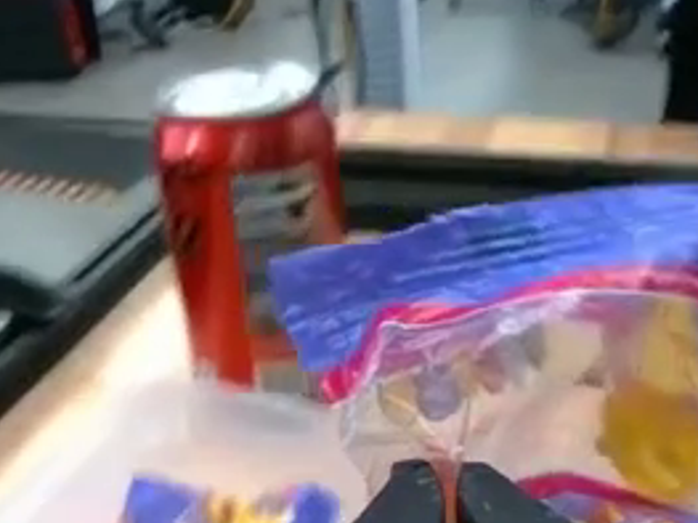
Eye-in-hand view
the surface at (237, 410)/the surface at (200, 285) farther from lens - The surface at (200, 285)
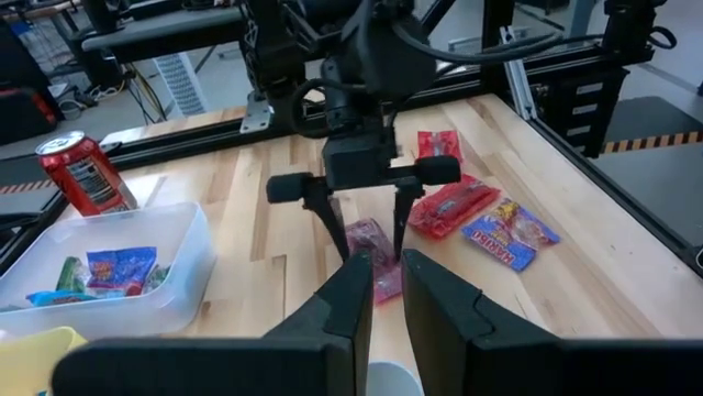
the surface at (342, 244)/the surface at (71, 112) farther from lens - The surface at (71, 112)
